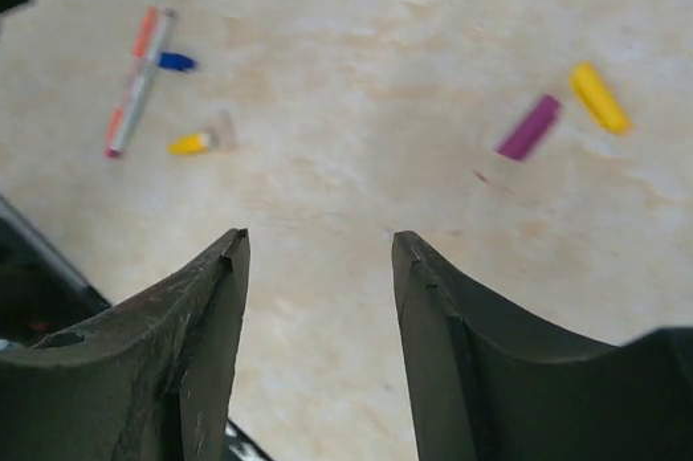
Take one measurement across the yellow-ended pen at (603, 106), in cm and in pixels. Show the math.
Actual span ≈ 4.1 cm
Edges: (576, 67), (620, 132)
Apparent span = √((620 − 576)² + (132 − 67)²) = 78 px
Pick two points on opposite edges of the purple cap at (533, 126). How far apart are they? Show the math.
Actual span ≈ 4.1 cm
Edges: (507, 156), (557, 100)
Apparent span = √((557 − 507)² + (156 − 100)²) = 75 px
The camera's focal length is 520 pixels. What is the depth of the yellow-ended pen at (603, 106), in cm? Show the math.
Distance = focal length × actual span ÷ apparent span = 520 × 4.1 ÷ 78 = 27.3 cm
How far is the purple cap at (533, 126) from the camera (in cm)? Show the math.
Distance = focal length × actual span ÷ apparent span = 520 × 4.1 ÷ 75 = 28.4 cm
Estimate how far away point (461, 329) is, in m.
0.08
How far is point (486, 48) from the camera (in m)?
0.31
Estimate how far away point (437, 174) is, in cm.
31.5
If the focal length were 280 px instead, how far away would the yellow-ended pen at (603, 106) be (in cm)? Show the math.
Distance = focal length × actual span ÷ apparent span = 280 × 4.1 ÷ 78 = 14.7 cm
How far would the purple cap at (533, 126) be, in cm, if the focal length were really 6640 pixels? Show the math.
Distance = focal length × actual span ÷ apparent span = 6640 × 4.1 ÷ 75 = 363.0 cm
